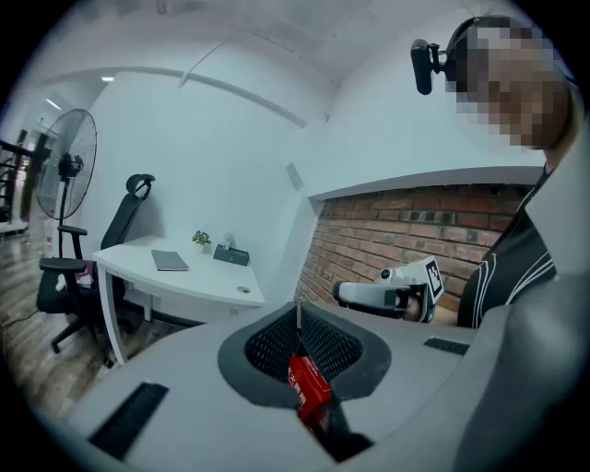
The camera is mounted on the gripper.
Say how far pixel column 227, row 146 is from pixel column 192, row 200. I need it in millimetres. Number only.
493
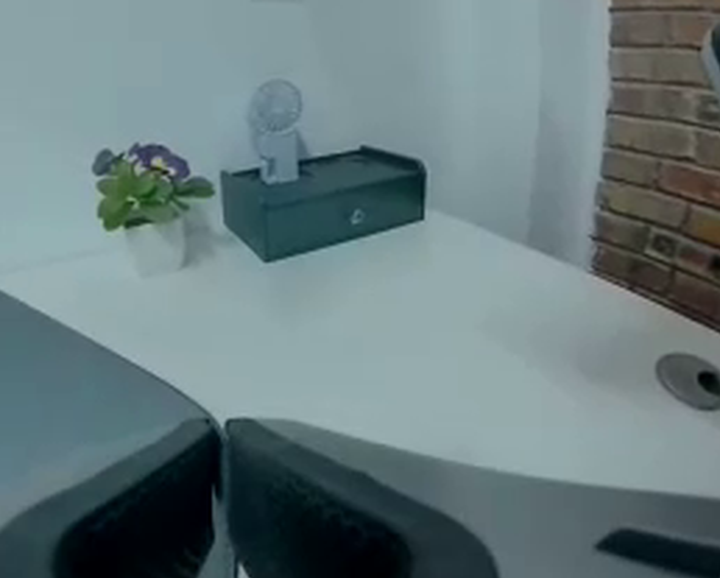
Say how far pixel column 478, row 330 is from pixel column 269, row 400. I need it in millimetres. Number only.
187
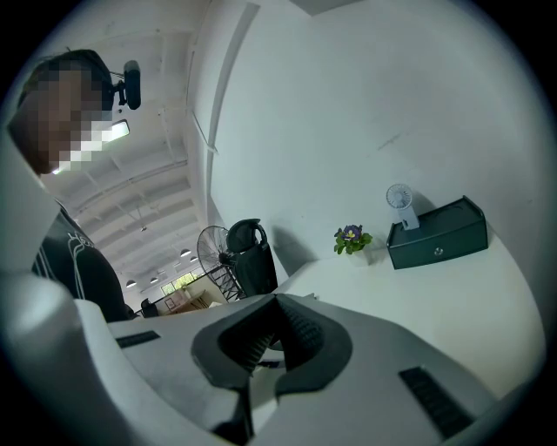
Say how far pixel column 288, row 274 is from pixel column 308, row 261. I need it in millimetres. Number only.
339
